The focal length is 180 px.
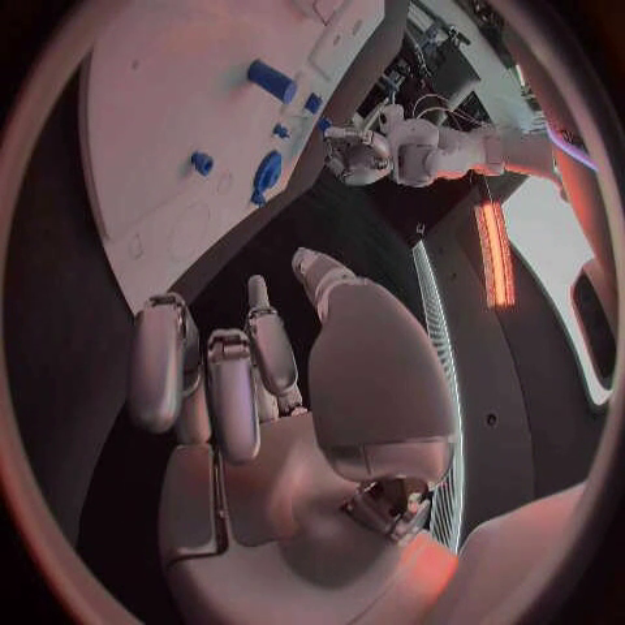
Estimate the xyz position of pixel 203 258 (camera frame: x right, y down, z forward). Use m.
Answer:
(-0.168, -0.067, 0.248)

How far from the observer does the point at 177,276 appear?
0.190 metres

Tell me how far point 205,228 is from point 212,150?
91 millimetres

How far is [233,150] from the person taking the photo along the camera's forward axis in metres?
0.146

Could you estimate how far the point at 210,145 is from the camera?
0.364 ft

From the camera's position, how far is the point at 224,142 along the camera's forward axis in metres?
0.125

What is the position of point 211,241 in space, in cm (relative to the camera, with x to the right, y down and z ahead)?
(-14.3, -8.1, 22.8)

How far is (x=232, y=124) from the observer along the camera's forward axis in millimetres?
117

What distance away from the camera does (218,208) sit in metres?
0.194

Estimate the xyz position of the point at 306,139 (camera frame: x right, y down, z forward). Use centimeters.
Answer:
(-0.6, -30.3, 32.2)

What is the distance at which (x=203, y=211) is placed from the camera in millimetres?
167

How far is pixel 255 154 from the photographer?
0.192 meters

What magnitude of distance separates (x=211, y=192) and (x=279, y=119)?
121 mm

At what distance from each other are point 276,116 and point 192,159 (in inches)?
5.25

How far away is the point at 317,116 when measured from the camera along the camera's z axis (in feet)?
0.904
